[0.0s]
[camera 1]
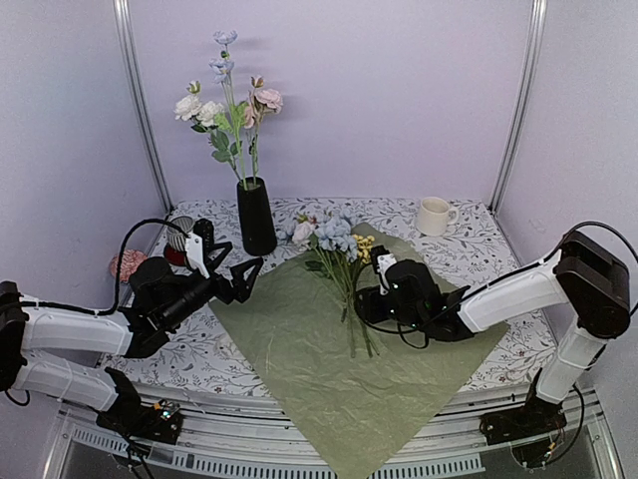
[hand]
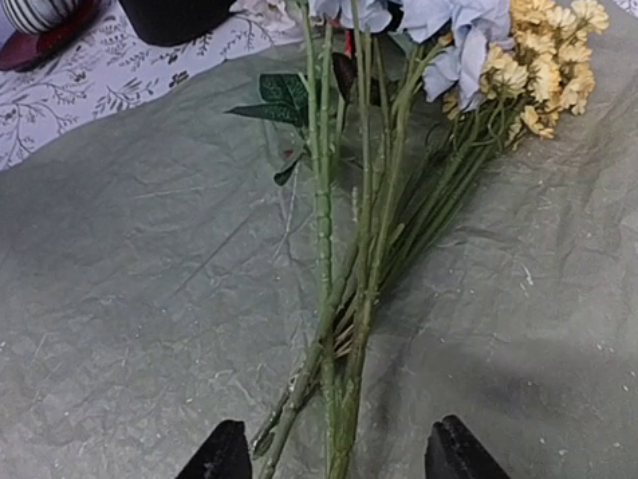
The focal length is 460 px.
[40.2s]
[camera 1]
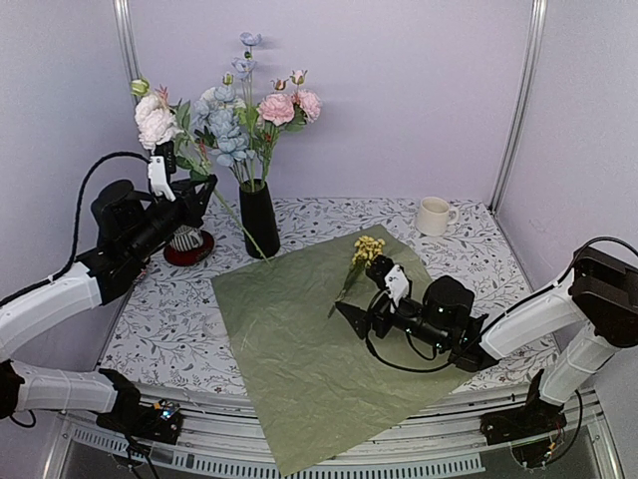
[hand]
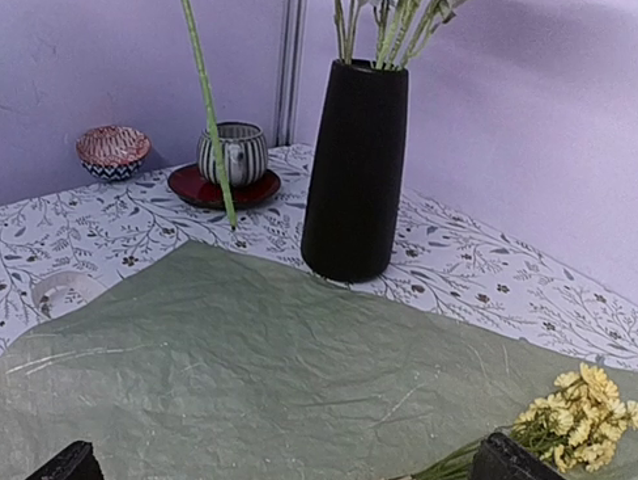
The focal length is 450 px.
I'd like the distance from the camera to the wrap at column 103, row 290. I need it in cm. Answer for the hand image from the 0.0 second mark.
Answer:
22
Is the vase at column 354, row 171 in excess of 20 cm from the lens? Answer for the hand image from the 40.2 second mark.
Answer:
yep
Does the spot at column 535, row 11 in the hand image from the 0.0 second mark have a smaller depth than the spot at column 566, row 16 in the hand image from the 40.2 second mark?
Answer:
yep
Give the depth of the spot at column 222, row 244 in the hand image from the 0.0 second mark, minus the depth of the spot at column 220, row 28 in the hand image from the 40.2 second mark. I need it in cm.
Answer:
-48
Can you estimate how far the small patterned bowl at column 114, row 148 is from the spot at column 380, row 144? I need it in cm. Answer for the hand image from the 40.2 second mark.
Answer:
47
